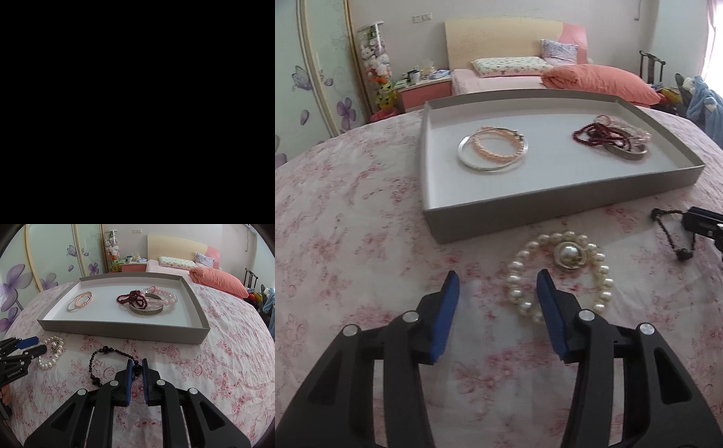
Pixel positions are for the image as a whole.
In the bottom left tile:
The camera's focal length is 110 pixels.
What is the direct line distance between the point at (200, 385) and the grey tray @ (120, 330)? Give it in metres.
0.128 metres
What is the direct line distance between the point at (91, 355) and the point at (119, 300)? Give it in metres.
0.129 metres
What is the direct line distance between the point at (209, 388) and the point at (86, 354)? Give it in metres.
0.175 metres
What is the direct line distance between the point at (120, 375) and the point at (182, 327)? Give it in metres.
0.089 metres
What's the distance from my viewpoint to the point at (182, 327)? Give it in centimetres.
12.0 centimetres
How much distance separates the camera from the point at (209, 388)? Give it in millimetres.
100 millimetres
